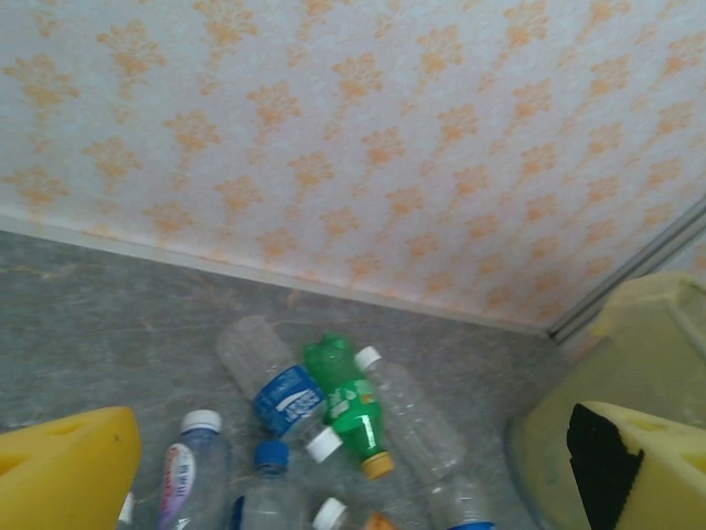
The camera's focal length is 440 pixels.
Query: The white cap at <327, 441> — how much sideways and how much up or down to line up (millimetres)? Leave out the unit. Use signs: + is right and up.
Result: (-25, -263)
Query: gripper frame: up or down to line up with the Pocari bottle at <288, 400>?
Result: down
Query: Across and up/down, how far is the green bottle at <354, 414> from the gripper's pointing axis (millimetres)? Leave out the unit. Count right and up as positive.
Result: (2, -259)
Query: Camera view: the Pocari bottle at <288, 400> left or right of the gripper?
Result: left
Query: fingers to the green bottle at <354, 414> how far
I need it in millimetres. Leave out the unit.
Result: 371
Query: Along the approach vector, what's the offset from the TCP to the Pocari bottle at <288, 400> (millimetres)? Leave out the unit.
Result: 247
